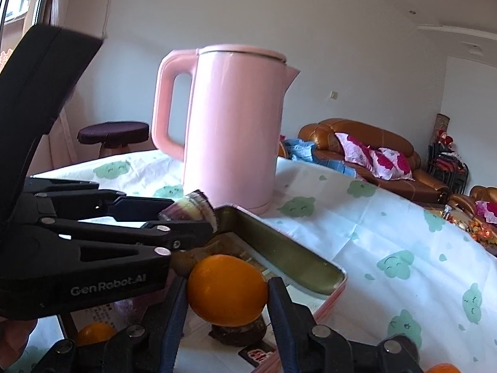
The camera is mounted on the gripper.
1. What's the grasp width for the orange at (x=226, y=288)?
0.038 m
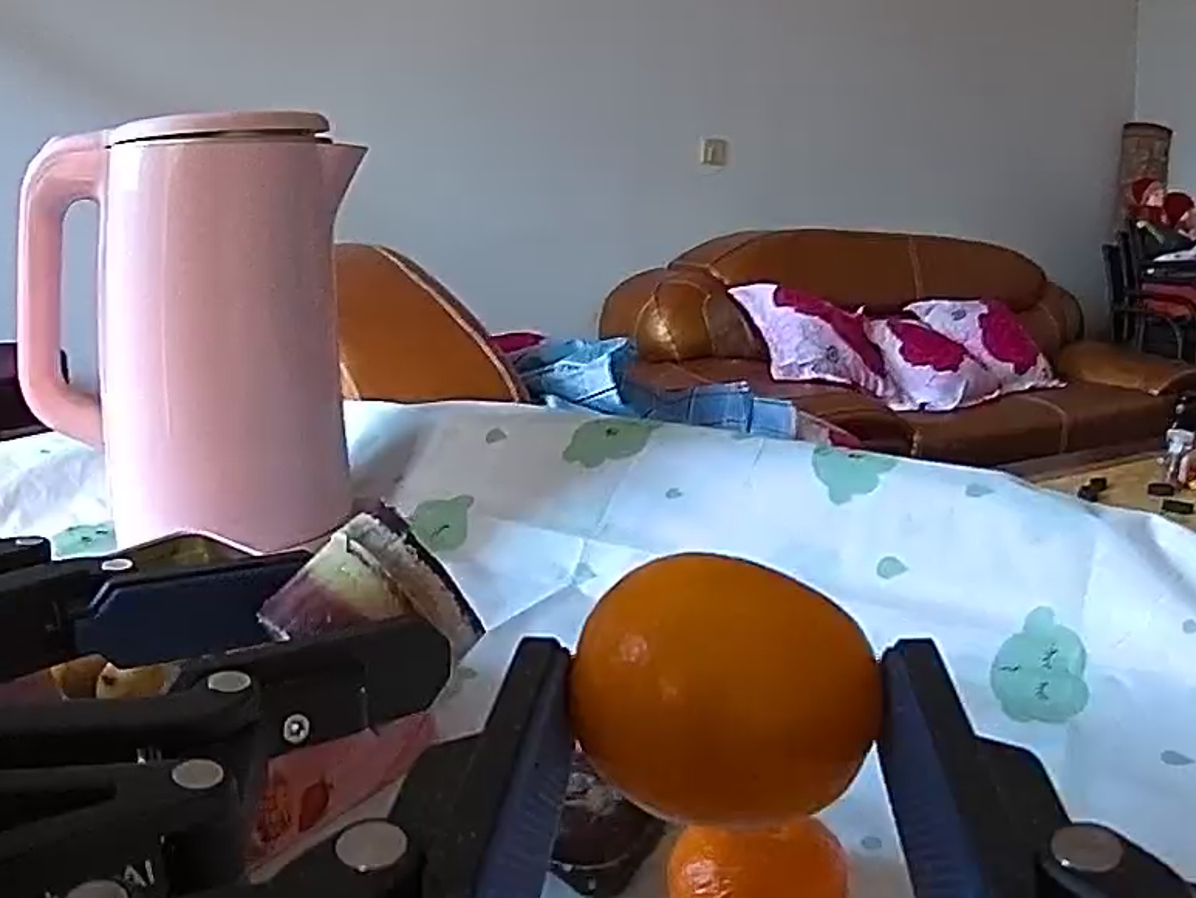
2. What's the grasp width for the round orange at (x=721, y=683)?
0.038 m
